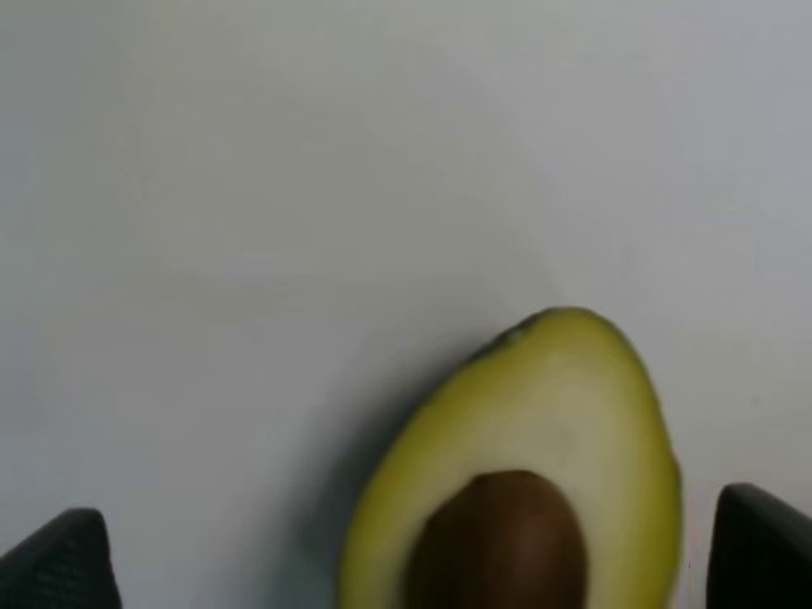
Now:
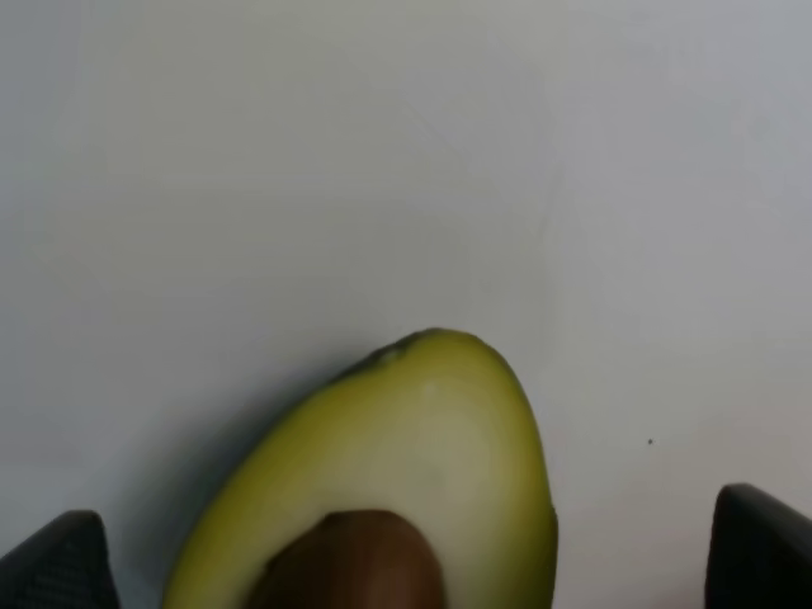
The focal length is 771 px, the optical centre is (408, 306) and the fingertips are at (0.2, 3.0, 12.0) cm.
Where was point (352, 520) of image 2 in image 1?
[497, 480]
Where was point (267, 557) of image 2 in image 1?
[425, 516]
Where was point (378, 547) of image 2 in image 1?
[522, 501]
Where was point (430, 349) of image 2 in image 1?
[551, 326]
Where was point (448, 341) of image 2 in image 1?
[566, 318]
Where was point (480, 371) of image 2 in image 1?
[598, 341]
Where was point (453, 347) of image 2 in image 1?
[571, 322]
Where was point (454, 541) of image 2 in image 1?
[588, 493]
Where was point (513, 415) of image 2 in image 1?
[631, 379]
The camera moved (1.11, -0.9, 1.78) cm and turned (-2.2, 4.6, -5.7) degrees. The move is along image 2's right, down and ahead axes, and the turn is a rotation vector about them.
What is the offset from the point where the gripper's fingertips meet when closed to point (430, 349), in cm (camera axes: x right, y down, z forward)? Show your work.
Match in image 1: (551, 326)
Lens distortion: small
With the camera's turn undone = (551, 326) rotated by (2.2, -4.6, 5.7) degrees = (487, 307)
Parallax in x = 487 − 430 = 57 px
Pixels from centre = 487 − 408 = 79 px
Depth = (focal length × move right − pixels from centre × move ahead) ÷ parallax = (771 × 1.11 − 79 × 1.78) ÷ 57 = (855.81 − 140.62) ÷ 57 = 715.19 ÷ 57 = 12.5 cm
Right of the camera = (x − centre x) × depth ÷ focal length = (430 − 408) × 12.5 ÷ 771 = 0.4 cm
Down from the camera = (y − centre y) × depth ÷ focal length = (349 − 306) × 12.5 ÷ 771 = 0.7 cm
From the fingertips = (right, down, depth) − fingertips = (0.4, 0.7, 12.5) − (0.2, 3.0, 12.0) = (0.2, -2.3, 0.5) cm
If I closed now, would that point be between the fingertips? no
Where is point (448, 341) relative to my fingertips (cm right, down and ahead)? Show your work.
Match in image 1: (566, 318)
Lens distortion: small
With the camera's turn undone = (566, 318) rotated by (2.2, -4.6, 5.7) degrees = (502, 301)
Parallax in x = 502 − 448 = 54 px
Pixels from centre = 502 − 408 = 94 px
Depth = (focal length × move right − pixels from centre × move ahead) ÷ parallax = (771 × 1.11 − 94 × 1.78) ÷ 54 = (855.81 − 167.32) ÷ 54 = 688.49 ÷ 54 = 12.7 cm
Right of the camera = (x − centre x) × depth ÷ focal length = (448 − 408) × 12.7 ÷ 771 = 0.7 cm
Down from the camera = (y − centre y) × depth ÷ focal length = (341 − 306) × 12.7 ÷ 771 = 0.6 cm
From the fingertips = (right, down, depth) − fingertips = (0.7, 0.6, 12.7) − (0.2, 3.0, 12.0) = (0.5, -2.4, 0.7) cm
If I closed now, would that point be between the fingertips? no
